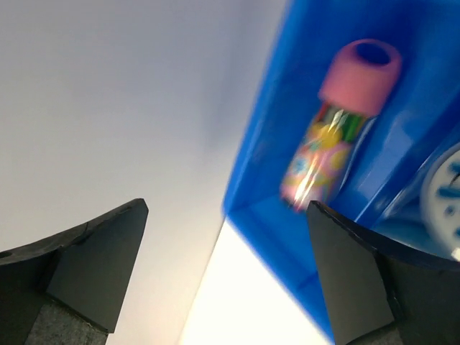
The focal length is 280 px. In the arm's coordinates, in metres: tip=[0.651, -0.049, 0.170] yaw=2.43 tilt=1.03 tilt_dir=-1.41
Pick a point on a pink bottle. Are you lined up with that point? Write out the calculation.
Pink bottle: at (363, 73)
Spot straight below the gripper: (336, 172)
Error right in the image ~ 0.016 m
Error up in the image ~ 0.068 m
Image right, in the arm's axes = (cos(yaw), sin(yaw)) = (cos(2.43), sin(2.43)) = (-0.757, 0.653)
Image up, in the arm's axes = (-sin(yaw), cos(yaw)) = (-0.653, -0.757)
Move = error right * image right + error up * image up = 0.016 * (-0.757, 0.653) + 0.068 * (-0.653, -0.757) = (-0.057, -0.041) m
Target = tip + move = (0.651, -0.049) + (-0.057, -0.041) = (0.594, -0.090) m
Distance to move = sqrt((-0.057)**2 + (-0.041)**2) = 0.070 m
Lined up (within 0.02 m)? 0.070 >= 0.02, so no
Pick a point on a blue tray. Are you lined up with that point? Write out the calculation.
Blue tray: at (420, 111)
Spot straight below the gripper: (336, 172)
Error right in the image ~ 0.038 m
Error up in the image ~ 0.045 m
Image right, in the arm's axes = (cos(yaw), sin(yaw)) = (cos(2.43), sin(2.43)) = (-0.757, 0.653)
Image up, in the arm's axes = (-sin(yaw), cos(yaw)) = (-0.653, -0.757)
Move = error right * image right + error up * image up = 0.038 * (-0.757, 0.653) + 0.045 * (-0.653, -0.757) = (-0.058, -0.009) m
Target = tip + move = (0.651, -0.049) + (-0.058, -0.009) = (0.593, -0.058) m
Distance to move = sqrt((-0.058)**2 + (-0.009)**2) = 0.059 m
Lined up (within 0.02 m)? 0.059 >= 0.02, so no
